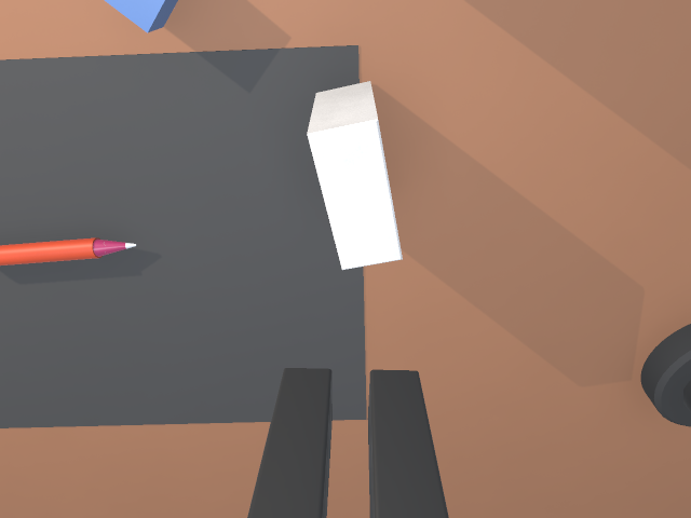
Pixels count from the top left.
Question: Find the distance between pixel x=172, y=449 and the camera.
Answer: 15.2 inches.

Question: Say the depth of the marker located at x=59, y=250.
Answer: 10.7 inches.

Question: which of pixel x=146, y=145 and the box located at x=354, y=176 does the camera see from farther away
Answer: Pixel x=146, y=145.

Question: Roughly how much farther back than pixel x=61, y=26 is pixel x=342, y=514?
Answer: 8.4 inches.

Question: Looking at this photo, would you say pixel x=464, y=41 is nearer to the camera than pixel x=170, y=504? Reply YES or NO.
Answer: YES.

